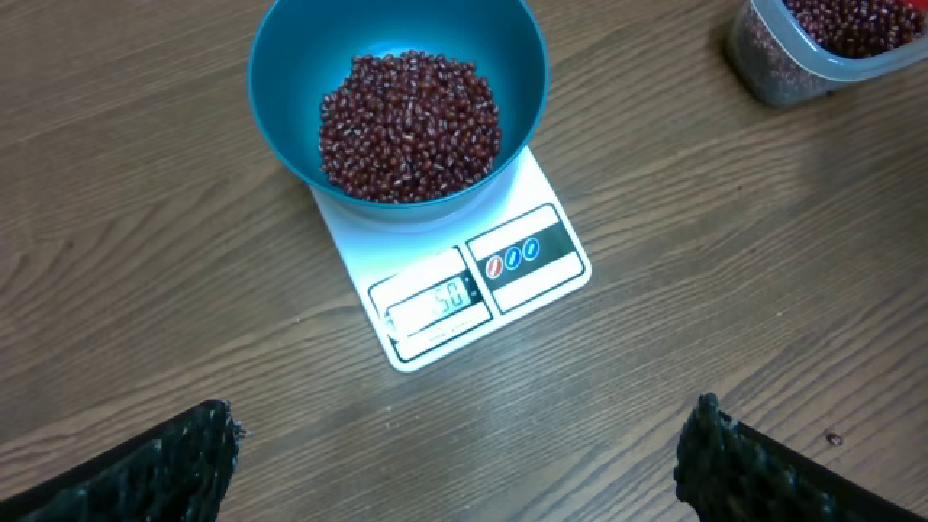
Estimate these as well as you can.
- camera-to-bowl at (x=485, y=31) distance: 12.2 inches
- three-part TCP move to the container at (x=790, y=71): 9.0 inches right / 1.9 inches up / 11.2 inches forward
- distance, fingertips to the white scale at (x=456, y=274): 8.8 inches
- tool-frame planar TCP move to the bowl at (x=485, y=31): 0.5 inches right / 2.9 inches up
